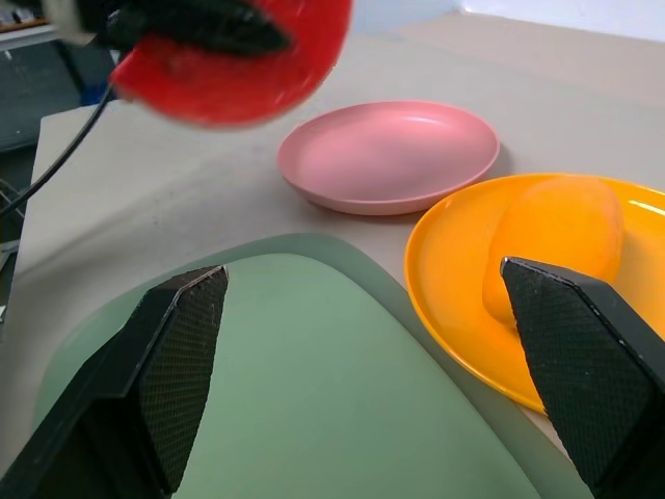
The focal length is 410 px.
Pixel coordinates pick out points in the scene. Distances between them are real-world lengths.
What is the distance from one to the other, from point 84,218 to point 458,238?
32.4 cm

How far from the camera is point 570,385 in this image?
0.244 ft

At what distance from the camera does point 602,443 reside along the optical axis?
0.217 ft

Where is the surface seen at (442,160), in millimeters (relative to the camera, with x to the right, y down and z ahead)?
(98, -76, 352)

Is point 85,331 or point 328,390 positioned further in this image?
point 85,331

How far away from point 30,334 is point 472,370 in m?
0.27

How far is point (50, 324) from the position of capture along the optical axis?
0.27 meters

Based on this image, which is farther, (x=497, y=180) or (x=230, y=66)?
(x=497, y=180)

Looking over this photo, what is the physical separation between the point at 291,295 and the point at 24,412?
155mm

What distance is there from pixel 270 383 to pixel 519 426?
11.6cm

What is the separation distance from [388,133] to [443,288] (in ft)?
0.73

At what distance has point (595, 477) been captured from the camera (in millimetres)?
67

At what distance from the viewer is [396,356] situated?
208mm

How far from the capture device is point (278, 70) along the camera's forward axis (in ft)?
0.78

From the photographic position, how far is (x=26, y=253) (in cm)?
34.2

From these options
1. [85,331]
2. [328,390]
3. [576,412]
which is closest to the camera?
[576,412]

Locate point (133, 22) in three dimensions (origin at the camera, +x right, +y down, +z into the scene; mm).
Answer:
(-94, -110, 197)

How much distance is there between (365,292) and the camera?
0.24 meters

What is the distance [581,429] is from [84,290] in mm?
309

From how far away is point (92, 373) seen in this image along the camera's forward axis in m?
0.06

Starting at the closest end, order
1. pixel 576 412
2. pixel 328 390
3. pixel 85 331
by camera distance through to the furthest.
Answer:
pixel 576 412
pixel 328 390
pixel 85 331

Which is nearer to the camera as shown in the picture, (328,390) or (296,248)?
(328,390)

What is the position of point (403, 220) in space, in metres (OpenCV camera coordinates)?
(0.055, -0.020, 0.297)
